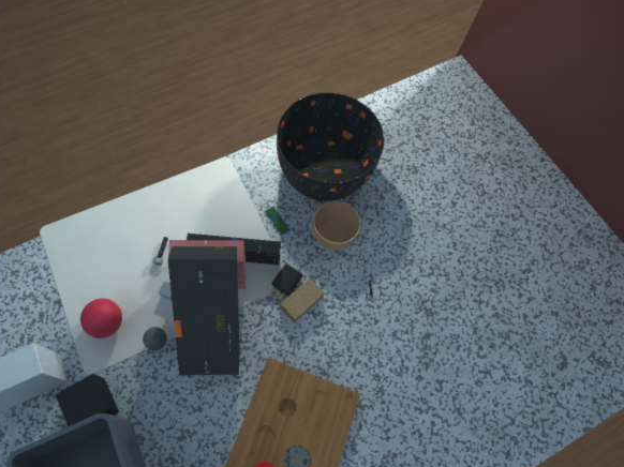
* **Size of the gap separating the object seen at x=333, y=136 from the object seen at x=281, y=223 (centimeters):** 5.2 cm
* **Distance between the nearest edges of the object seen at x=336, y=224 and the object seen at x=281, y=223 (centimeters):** 4.7 cm
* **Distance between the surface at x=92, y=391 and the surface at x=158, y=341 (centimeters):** 12.2 cm
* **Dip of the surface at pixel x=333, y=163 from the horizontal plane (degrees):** 0°
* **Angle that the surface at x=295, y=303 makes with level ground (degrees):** 0°
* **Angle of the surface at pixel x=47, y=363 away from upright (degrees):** 0°
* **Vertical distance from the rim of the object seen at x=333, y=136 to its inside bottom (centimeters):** 11.1 cm
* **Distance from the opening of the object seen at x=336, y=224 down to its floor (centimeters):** 5.9 cm
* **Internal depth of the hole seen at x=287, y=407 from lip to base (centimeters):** 0.9 cm
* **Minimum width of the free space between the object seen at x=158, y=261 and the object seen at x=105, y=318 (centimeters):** 9.7 cm
